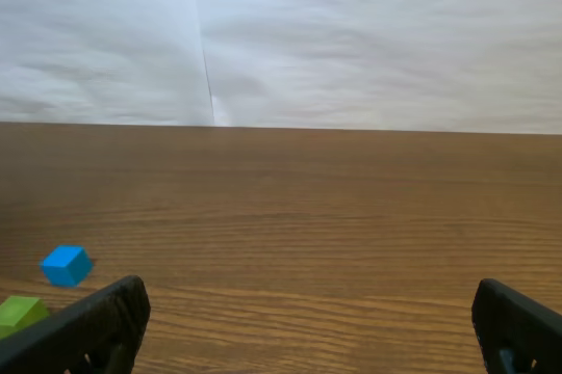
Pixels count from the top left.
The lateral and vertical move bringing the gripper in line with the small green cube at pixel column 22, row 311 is 23 cm left and 13 cm down.
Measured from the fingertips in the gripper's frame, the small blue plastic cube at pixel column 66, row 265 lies 23 cm left, 13 cm down and 16 cm forward.
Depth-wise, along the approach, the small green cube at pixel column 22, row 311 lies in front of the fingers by 11 cm.
